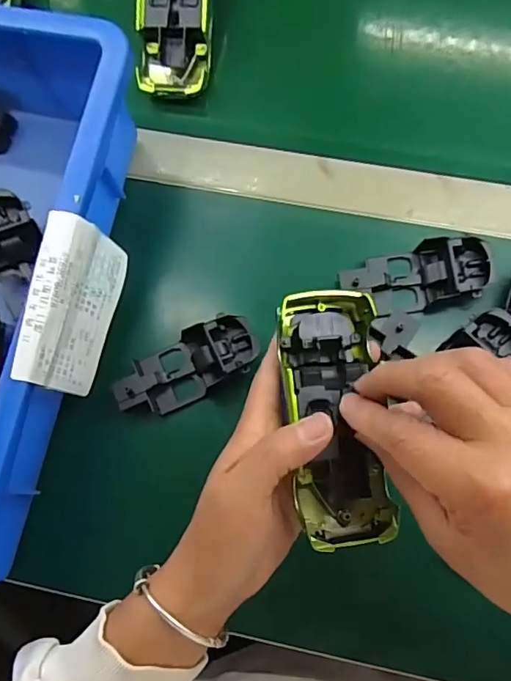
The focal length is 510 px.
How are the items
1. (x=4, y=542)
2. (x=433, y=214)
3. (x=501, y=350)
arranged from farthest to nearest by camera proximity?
(x=433, y=214)
(x=501, y=350)
(x=4, y=542)

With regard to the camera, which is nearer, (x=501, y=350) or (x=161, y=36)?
(x=501, y=350)

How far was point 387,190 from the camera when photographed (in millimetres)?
395

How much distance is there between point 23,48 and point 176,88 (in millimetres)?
105

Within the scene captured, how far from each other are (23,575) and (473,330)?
13.37 inches

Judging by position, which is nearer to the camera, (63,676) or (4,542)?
(63,676)

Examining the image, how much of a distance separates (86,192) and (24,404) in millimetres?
130

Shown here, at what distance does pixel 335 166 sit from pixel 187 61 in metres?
0.14

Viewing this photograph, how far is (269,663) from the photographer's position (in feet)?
1.12

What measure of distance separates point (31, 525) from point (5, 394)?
107 mm

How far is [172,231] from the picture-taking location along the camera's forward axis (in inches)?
16.91

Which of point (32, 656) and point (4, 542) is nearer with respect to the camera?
point (32, 656)

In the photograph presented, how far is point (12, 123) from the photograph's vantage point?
42.3cm

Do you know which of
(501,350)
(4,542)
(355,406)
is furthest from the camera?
(501,350)

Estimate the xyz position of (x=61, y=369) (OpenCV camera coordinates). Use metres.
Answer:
(-0.117, 0.020, 0.316)

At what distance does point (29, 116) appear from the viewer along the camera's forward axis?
1.405ft

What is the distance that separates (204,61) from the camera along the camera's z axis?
439 millimetres

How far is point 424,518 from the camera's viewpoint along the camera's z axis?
0.21 metres

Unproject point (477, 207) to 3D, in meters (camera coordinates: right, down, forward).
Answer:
(0.162, -0.093, 0.381)

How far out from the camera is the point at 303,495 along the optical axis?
10.27 inches

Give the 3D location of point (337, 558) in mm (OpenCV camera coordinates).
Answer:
(53, 141, 305)

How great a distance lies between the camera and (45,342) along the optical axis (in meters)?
0.30

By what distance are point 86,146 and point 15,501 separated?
217mm
